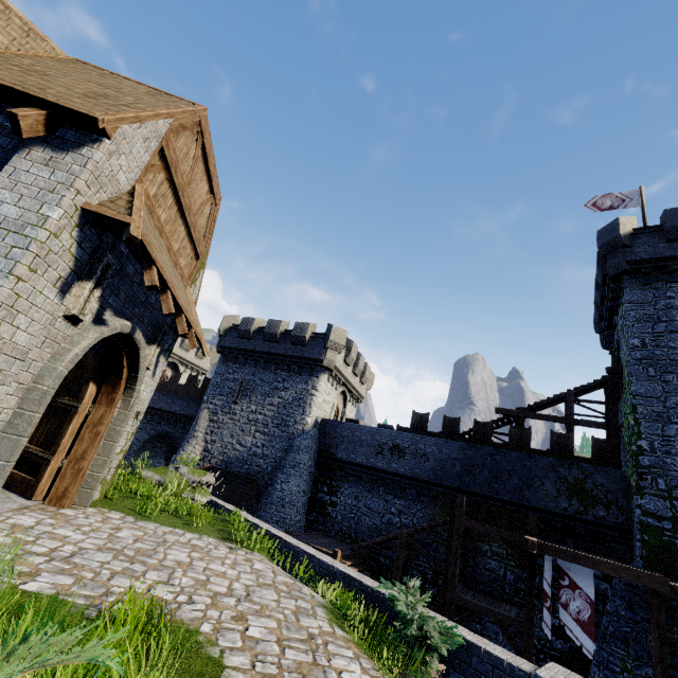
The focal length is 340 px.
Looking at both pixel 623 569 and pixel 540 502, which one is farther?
pixel 540 502

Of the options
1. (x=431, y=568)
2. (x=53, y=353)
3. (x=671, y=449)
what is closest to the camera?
(x=53, y=353)

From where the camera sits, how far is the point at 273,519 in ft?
69.2

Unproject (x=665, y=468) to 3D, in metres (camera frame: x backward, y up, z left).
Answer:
(-14.20, -5.43, -13.69)

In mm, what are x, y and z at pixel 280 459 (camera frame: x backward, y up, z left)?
(-23422, -8307, 4062)

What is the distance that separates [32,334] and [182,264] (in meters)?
5.14

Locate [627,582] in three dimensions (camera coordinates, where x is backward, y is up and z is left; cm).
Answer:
(-1303, -935, -1110)

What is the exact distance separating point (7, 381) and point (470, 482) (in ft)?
66.5

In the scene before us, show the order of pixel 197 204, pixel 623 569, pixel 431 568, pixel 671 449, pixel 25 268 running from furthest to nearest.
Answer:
pixel 431 568 → pixel 671 449 → pixel 623 569 → pixel 197 204 → pixel 25 268

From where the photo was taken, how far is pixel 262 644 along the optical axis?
4.19 m

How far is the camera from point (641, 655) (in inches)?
462

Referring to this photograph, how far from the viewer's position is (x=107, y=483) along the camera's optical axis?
8875 millimetres

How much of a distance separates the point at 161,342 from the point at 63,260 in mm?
4594

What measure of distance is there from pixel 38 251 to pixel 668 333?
22.8m

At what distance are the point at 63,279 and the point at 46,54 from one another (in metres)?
5.56

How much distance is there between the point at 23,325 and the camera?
4668 mm

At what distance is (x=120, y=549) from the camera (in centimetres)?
597

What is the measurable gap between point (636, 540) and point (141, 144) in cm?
2185

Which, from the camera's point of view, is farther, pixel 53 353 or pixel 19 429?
pixel 53 353

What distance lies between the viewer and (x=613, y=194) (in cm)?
2148

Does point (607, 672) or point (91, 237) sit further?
point (607, 672)

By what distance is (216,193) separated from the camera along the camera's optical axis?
10.2 meters

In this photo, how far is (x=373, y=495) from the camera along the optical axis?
2180 centimetres
